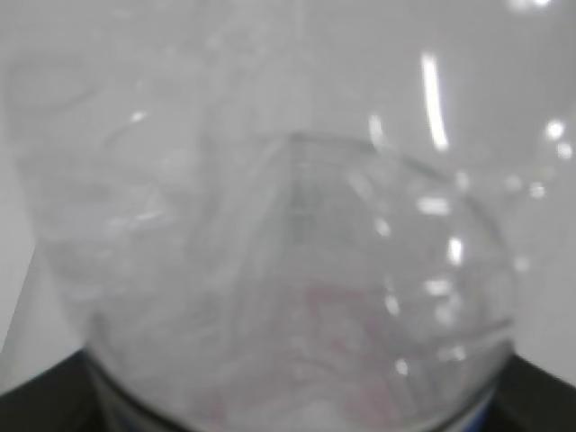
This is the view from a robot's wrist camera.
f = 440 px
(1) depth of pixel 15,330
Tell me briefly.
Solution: Depth: 15.6 inches.
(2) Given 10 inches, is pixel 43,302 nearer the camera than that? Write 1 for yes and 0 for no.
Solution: 0
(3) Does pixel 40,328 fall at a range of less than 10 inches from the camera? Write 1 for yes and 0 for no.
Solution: 0
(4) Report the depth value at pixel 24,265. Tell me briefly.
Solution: 15.9 inches, roughly.
